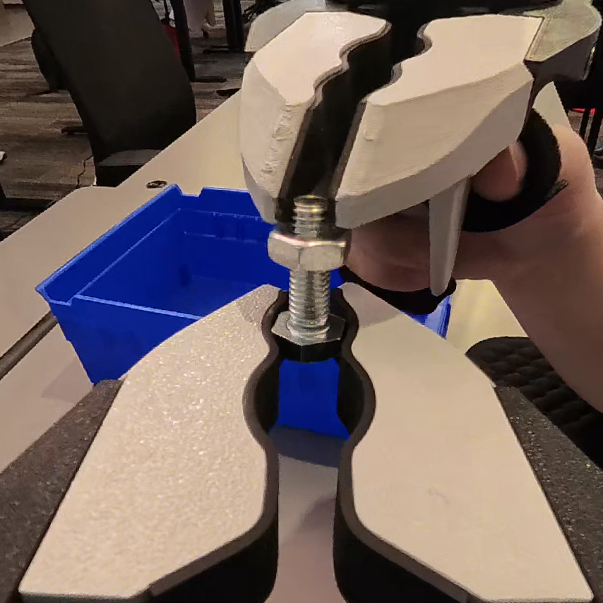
Distance from camera to the silver bolt at pixel (306,302): does it exceed 20 centimeters? Yes or no?
No.
Which one is closer up, the point at (316,309) or the point at (520,595)?
The point at (520,595).
I'd like the distance from the camera to the silver nut at pixel (306,247).
9.8 centimeters.
